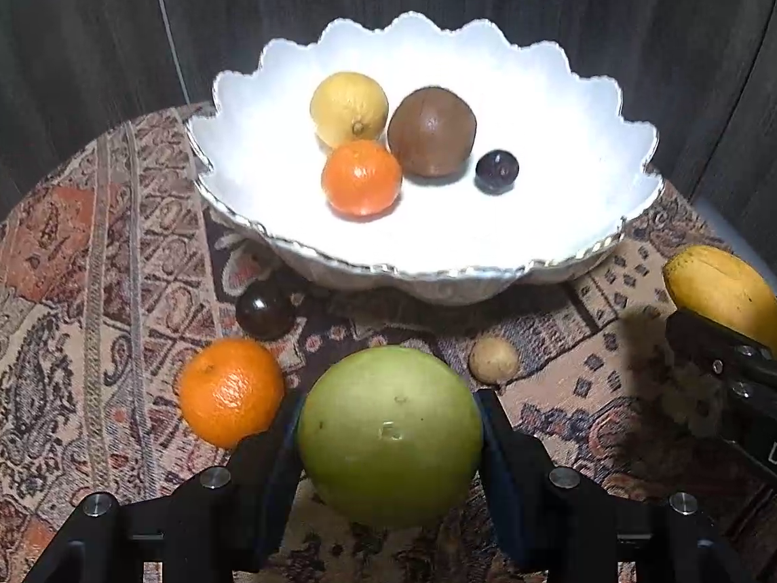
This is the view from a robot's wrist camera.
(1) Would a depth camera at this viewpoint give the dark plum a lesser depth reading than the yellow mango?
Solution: No
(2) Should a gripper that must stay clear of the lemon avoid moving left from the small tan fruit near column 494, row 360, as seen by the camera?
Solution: Yes
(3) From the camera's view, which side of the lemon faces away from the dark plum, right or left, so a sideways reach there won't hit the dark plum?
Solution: Left
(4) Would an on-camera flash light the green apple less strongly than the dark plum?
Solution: No
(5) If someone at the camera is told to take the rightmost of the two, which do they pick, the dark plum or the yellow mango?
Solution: The yellow mango
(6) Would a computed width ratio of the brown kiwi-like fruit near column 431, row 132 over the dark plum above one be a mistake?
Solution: No
